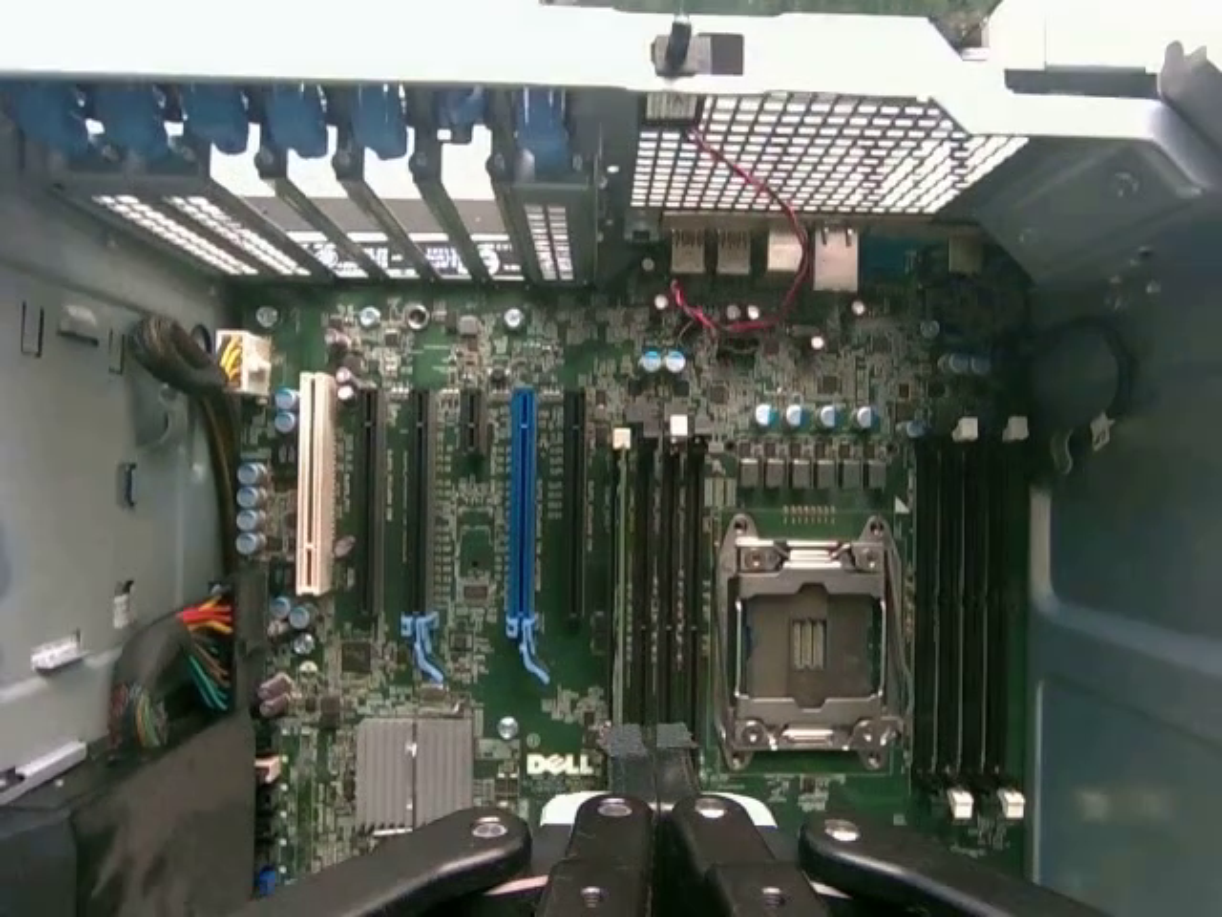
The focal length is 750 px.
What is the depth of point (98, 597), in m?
0.23
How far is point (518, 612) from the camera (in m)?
0.30
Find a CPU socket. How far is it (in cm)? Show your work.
Location: (799, 635)
Edge pixels: (806, 748), (809, 540)
Apparent size = √((809 - 806)² + (748 - 540)²) = 208 px
Real size ≈ 8.4 cm
Depth = focal length · real size / apparent size = 750 · 8.4 / 208 = 30.3 cm
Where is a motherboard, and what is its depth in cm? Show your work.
Location: (548, 520)
Edge pixels: (258, 562), (1024, 550)
Apparent size = √((1024 - 258)² + (562 - 550)²) = 766 px
Real size ≈ 31.5 cm
Depth = focal length · real size / apparent size = 750 · 31.5 / 766 = 30.8 cm
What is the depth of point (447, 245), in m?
0.26
